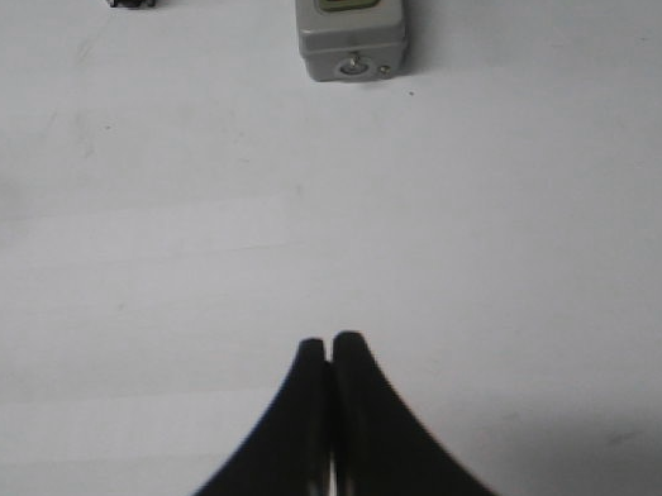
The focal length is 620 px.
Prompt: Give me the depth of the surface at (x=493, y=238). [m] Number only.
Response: 0.337

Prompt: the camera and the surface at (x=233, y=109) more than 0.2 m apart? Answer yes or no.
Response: yes

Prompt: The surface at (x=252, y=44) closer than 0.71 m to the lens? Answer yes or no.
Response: yes

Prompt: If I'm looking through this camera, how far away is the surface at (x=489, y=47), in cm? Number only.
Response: 36.9

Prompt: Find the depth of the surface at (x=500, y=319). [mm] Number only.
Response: 325

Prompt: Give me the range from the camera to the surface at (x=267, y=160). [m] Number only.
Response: 0.359

